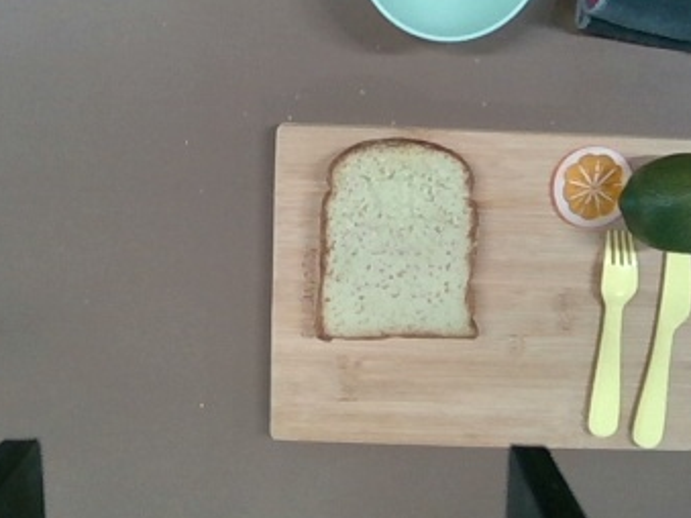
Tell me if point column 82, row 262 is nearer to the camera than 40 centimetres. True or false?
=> False.
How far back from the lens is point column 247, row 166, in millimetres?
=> 564 millimetres.
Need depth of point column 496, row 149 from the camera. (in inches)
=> 21.6 inches.
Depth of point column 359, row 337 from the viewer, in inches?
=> 23.1 inches.
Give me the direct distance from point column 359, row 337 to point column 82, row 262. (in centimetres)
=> 21.2 centimetres.
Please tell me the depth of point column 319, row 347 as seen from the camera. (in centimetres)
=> 58.9 centimetres.
